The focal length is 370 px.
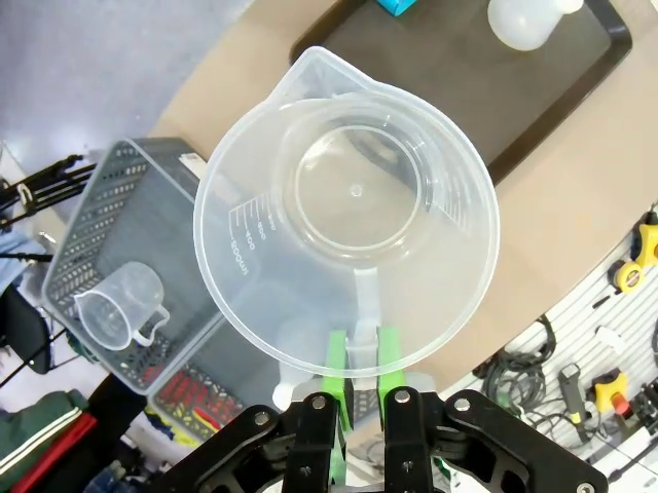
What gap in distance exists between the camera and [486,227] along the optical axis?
0.11 m

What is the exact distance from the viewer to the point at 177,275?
0.53 m

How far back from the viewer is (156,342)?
1.819 ft

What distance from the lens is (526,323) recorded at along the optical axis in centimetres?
51.4

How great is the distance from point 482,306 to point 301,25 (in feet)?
1.49

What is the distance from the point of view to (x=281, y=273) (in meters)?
0.16

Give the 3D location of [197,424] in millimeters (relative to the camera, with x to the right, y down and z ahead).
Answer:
(-208, 267, 512)

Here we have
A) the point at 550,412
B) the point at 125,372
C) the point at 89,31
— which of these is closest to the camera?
the point at 125,372

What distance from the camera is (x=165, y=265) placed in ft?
1.73

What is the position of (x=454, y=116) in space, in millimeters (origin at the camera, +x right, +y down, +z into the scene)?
(150, -166, 418)

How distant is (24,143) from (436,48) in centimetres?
204.6

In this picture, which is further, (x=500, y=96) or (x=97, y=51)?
(x=97, y=51)

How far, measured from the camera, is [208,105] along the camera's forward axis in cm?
44.6

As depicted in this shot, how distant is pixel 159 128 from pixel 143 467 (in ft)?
8.81

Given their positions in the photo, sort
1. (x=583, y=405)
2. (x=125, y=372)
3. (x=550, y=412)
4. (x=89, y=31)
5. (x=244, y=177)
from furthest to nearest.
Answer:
(x=89, y=31)
(x=550, y=412)
(x=583, y=405)
(x=125, y=372)
(x=244, y=177)

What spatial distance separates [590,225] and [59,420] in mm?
1477

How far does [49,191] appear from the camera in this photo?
0.89m

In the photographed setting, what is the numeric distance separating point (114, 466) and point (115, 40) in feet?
5.62

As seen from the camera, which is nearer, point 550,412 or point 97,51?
point 550,412

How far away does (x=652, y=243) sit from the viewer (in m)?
0.52

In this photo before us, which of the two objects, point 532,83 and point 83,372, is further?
point 83,372

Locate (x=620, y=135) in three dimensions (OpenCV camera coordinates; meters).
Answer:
(0.408, -0.166, 0.396)

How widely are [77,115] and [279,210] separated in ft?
5.73
